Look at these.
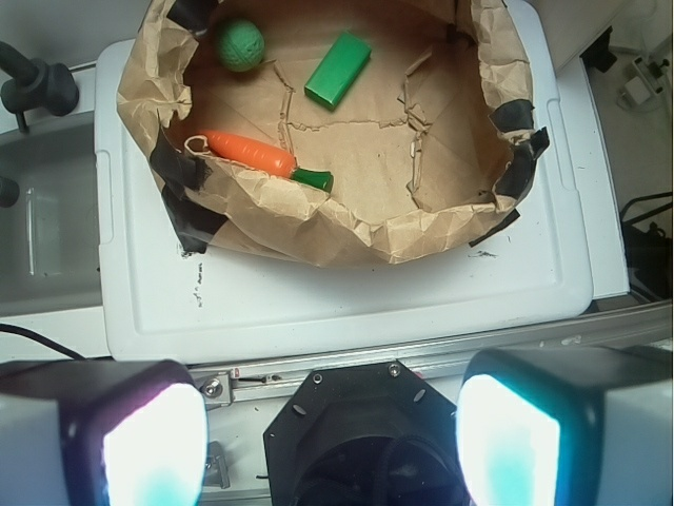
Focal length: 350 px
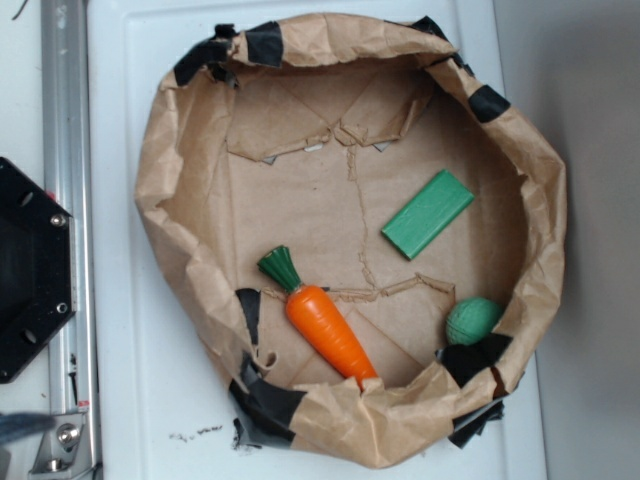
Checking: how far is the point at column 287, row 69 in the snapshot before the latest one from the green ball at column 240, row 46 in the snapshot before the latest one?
roughly 2 inches
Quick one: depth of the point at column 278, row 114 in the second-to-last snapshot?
roughly 12 inches
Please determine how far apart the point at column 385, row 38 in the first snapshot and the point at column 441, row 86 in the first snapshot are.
roughly 3 inches
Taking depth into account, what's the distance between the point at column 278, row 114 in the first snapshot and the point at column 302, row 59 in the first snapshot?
roughly 2 inches
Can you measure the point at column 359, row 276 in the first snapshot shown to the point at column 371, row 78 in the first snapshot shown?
roughly 7 inches
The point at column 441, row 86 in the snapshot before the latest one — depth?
roughly 12 inches
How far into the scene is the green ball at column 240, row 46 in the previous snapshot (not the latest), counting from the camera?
roughly 11 inches
